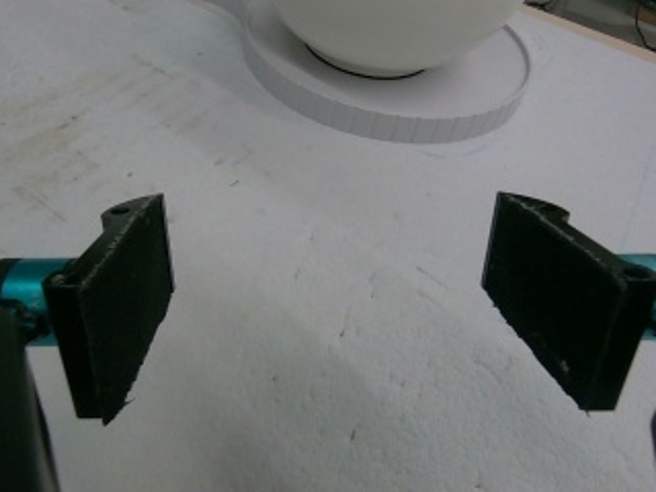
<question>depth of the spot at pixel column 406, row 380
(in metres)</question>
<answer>0.147 m.</answer>
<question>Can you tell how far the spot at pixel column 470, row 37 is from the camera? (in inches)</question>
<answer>8.0 in.</answer>
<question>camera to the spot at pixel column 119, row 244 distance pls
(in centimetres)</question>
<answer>8.1 cm.</answer>
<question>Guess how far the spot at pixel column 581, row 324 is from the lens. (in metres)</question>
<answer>0.085 m.</answer>
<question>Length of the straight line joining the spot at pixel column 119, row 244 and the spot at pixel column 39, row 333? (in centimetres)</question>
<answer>2.0 cm.</answer>
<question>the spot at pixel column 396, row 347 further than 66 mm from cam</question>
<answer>Yes.</answer>
